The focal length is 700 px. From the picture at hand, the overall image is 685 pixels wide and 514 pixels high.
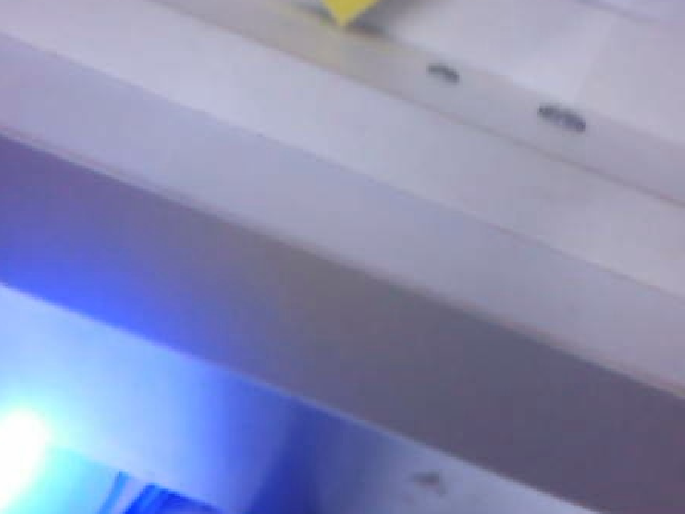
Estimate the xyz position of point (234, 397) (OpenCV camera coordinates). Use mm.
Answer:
(-13, 17, 87)

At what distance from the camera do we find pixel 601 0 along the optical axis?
0.592 ft

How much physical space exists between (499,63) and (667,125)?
5.0 cm

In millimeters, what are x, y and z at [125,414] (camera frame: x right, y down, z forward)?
(-28, 20, 92)

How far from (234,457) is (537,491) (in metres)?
0.038

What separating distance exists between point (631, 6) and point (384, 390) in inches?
5.50

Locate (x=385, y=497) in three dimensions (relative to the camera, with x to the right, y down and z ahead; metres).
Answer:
(0.005, 0.030, 0.089)

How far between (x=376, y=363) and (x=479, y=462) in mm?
19

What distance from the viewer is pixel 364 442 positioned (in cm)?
8.6

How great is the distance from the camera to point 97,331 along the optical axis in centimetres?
8.6

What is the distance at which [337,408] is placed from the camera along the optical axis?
8.5 cm

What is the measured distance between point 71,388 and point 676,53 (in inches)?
6.67

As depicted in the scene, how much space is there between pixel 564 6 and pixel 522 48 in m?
0.015

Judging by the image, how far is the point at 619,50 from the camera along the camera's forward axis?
18.5 cm

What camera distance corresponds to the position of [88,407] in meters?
0.092

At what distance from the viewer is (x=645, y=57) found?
0.185 meters

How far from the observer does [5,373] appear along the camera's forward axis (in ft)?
0.301

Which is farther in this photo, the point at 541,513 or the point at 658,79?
the point at 658,79

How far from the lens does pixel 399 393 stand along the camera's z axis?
92 millimetres

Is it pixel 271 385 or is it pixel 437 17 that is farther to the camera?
pixel 437 17
